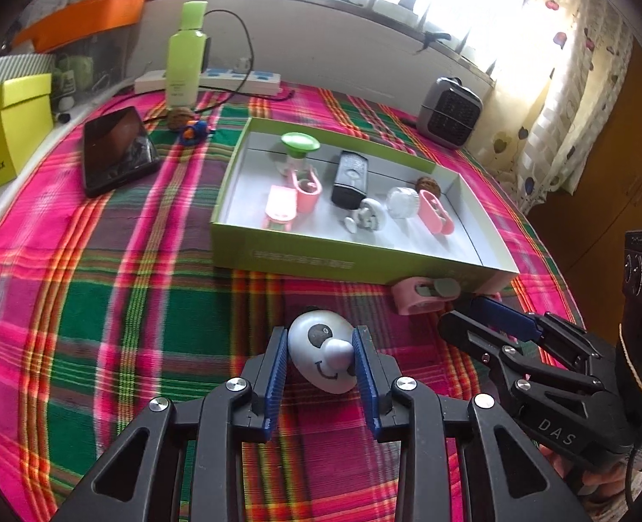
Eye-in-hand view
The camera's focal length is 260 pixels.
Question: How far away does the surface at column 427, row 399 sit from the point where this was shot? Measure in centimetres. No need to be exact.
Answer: Its depth is about 7 cm.

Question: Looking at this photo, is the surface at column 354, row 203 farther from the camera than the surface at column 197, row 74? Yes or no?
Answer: No.

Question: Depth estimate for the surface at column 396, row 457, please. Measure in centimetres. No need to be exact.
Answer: About 11 cm.

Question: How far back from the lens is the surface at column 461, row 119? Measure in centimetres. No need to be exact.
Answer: Depth: 40 cm.

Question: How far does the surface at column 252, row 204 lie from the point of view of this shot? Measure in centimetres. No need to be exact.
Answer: The depth is 19 cm.

